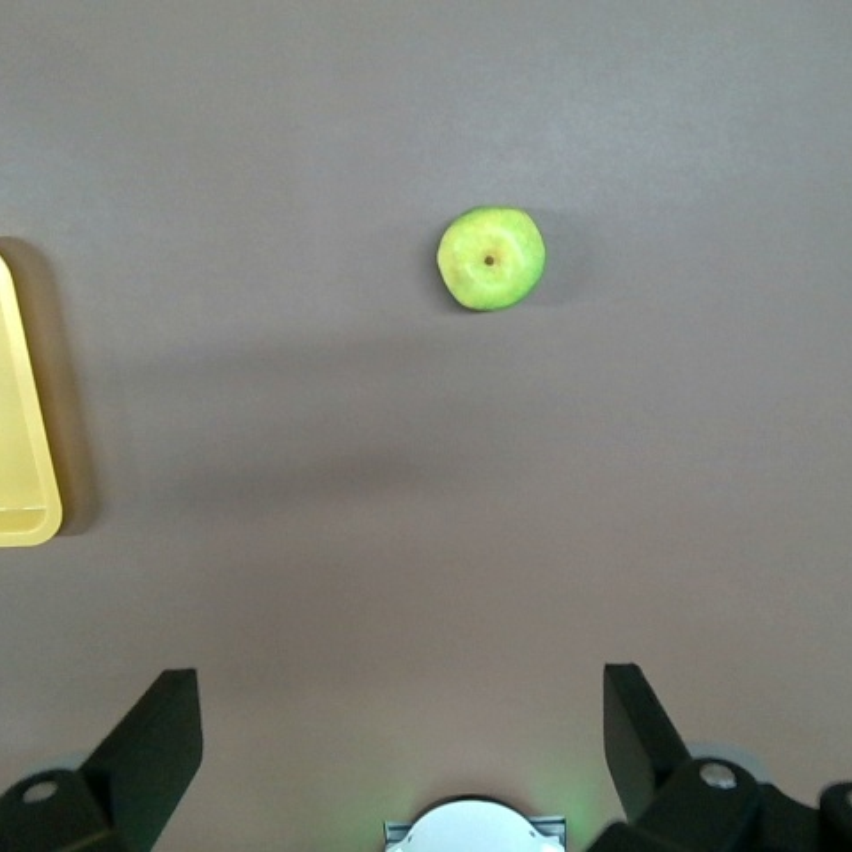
> I'm the arm. In my wrist camera, how far is the round green apple seen at <492, 252> above or below where I'm pointing?
A) up: 6 inches
B) down: 6 inches
A
> teleop check: sideways distance from claw to the round green apple seen at <492, 252>?
A) left: 2 inches
B) right: 2 inches
B
> What's the z-distance of the round green apple seen at <492, 252> from the camera?
A) 14 inches
B) 19 inches
B
